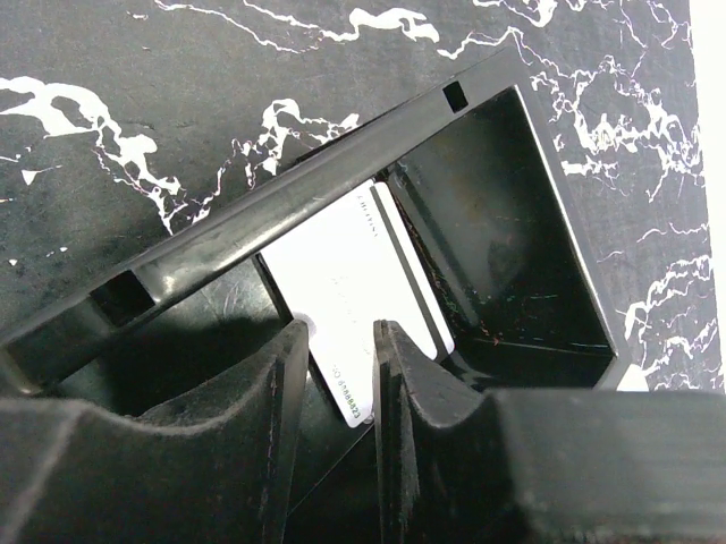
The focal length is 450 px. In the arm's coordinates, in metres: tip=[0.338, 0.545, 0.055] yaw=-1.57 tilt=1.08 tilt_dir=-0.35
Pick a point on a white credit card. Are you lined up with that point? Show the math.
White credit card: pixel (346, 271)
Spot straight below the gripper: (307, 325)
Error right in the image ≈ 0.016 m
Error up in the image ≈ 0.021 m
Image right, in the arm's axes = (cos(yaw), sin(yaw)) = (cos(-1.57), sin(-1.57)) = (0.001, -1.000)
Image up, in the arm's axes = (-sin(yaw), cos(yaw)) = (1.000, 0.001)
Move = error right × image right + error up × image up = 0.016 × (0.001, -1.000) + 0.021 × (1.000, 0.001) = (0.021, -0.016) m
New position = tip + move = (0.338, 0.545) + (0.021, -0.016) = (0.359, 0.529) m
Length of the move = √(0.021² + (-0.016)²) = 0.026 m
Lined up (within 0.02 m)? 0.026 ≥ 0.02, so no
